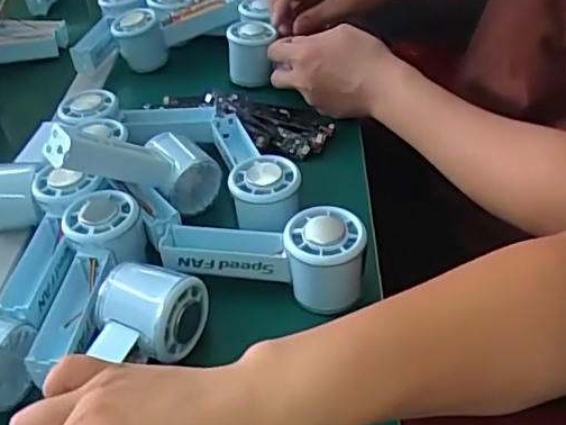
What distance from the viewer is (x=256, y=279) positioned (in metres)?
0.479

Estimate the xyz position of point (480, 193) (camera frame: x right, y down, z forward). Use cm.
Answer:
(15.8, -1.5, 51.2)

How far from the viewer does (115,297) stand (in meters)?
0.431

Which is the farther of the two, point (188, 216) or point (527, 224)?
point (188, 216)

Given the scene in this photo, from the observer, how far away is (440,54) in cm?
123.6

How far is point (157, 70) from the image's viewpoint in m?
0.766

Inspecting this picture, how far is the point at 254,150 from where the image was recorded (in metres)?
0.600

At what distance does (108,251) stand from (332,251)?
0.166 meters

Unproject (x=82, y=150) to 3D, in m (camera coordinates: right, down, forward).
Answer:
(-0.149, -0.047, 0.468)

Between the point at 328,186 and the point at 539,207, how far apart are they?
0.191 m

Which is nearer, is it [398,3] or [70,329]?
[70,329]

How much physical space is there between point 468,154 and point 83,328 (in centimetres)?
32.1

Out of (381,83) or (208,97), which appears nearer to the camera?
(381,83)

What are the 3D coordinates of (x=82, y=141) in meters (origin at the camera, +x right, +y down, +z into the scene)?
(-0.149, -0.053, 0.467)

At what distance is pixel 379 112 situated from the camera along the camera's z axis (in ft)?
1.959

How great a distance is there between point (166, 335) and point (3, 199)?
21.8cm

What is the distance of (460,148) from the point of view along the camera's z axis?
0.516m

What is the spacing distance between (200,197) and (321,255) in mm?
160

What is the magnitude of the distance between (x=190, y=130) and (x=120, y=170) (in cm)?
12.6

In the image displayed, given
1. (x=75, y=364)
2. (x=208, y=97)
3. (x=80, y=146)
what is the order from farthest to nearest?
(x=208, y=97), (x=80, y=146), (x=75, y=364)

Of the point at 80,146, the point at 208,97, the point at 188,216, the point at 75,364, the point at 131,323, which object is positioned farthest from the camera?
the point at 208,97

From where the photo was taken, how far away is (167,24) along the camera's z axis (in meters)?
0.745

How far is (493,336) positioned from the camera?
35.5cm
